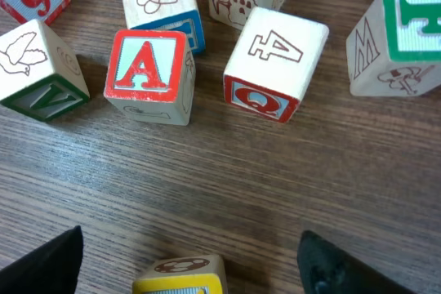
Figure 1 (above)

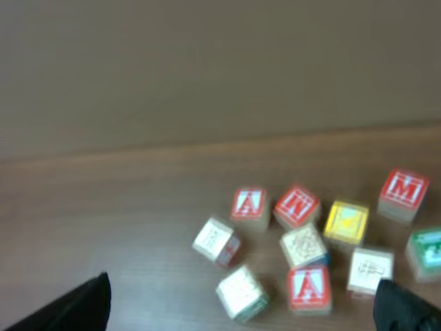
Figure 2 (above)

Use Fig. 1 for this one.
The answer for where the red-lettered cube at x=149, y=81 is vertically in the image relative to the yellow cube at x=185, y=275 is up.
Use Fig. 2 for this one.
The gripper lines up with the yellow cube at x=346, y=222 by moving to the right.
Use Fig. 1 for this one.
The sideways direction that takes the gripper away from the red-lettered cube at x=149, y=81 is right.
